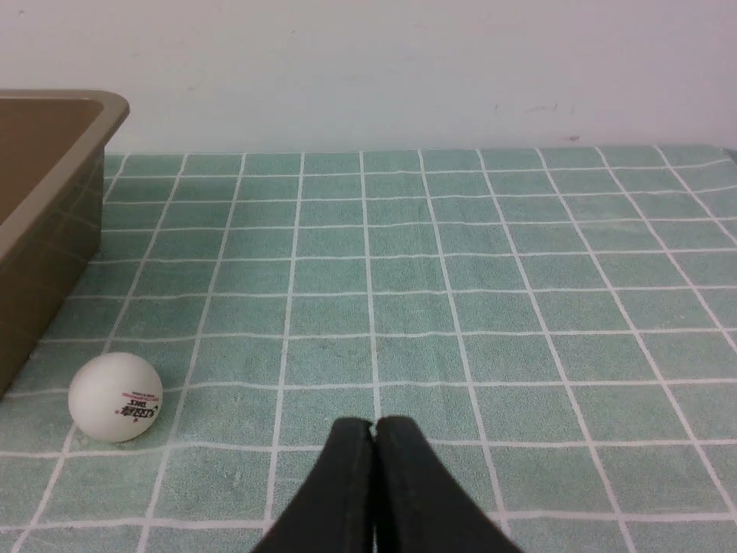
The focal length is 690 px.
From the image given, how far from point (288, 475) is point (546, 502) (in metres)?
0.11

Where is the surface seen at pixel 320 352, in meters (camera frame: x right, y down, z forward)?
(-0.026, 0.041, 0.372)

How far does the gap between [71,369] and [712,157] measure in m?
0.50

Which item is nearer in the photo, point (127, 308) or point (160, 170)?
point (127, 308)

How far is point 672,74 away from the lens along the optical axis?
562 mm

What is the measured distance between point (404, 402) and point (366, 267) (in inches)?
4.68

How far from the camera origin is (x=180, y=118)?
56.0 centimetres

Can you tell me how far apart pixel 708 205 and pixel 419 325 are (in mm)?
257

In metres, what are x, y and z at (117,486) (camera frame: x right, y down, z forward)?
(-0.109, 0.091, 0.296)

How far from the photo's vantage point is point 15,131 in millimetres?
421

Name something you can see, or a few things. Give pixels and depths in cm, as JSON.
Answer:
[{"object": "table tennis ball", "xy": [114, 398], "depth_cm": 29.7}]

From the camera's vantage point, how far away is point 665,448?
323 millimetres

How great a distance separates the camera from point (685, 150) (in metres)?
0.58

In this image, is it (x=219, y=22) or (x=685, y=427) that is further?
(x=219, y=22)

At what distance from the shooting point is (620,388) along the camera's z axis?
1.166ft

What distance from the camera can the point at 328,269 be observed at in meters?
0.44

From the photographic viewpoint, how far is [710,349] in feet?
1.25

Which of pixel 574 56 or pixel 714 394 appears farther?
pixel 574 56
